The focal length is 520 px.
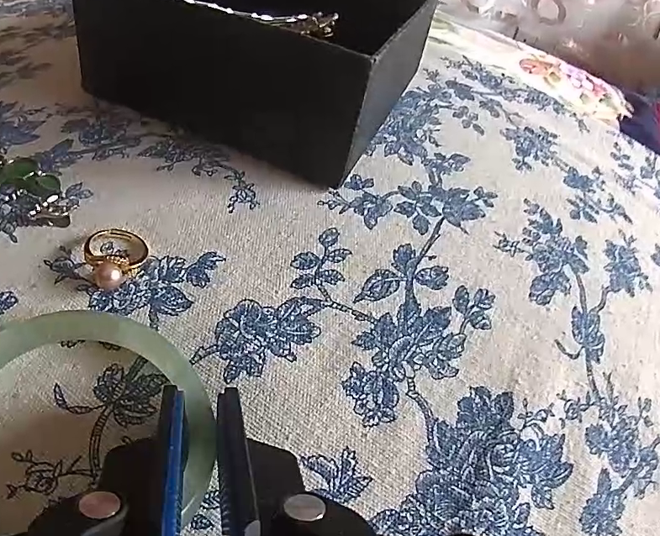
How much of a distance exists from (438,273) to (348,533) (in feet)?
0.39

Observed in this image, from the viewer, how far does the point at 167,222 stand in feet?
0.55

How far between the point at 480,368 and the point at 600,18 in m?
2.11

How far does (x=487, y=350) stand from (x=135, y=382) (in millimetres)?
109

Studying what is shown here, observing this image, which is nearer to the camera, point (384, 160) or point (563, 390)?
point (563, 390)

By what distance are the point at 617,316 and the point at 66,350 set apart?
203mm

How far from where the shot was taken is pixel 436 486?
5.07 inches

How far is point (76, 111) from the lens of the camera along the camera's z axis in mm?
198

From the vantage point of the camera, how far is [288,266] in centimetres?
16.6

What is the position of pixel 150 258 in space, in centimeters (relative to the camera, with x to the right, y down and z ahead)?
(-5.6, -0.3, 15.5)

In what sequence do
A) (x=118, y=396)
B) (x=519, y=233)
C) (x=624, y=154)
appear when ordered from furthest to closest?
1. (x=624, y=154)
2. (x=519, y=233)
3. (x=118, y=396)

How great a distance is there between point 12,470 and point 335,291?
0.353 feet

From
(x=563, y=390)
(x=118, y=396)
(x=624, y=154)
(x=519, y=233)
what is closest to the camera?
(x=118, y=396)

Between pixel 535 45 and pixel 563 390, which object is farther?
pixel 535 45

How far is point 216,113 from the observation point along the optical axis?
190 millimetres

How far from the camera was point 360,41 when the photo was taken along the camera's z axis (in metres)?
0.26

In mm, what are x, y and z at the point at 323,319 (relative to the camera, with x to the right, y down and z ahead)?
(-2, 15, 156)

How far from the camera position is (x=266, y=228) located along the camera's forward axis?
17.5cm

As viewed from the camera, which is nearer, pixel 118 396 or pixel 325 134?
pixel 118 396

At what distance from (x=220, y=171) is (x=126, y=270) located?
2.42 inches

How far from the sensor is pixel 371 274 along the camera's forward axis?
17.3 cm

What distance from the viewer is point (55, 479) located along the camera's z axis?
10.4 centimetres

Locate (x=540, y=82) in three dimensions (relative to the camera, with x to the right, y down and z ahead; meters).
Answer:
(0.514, -0.422, 1.096)
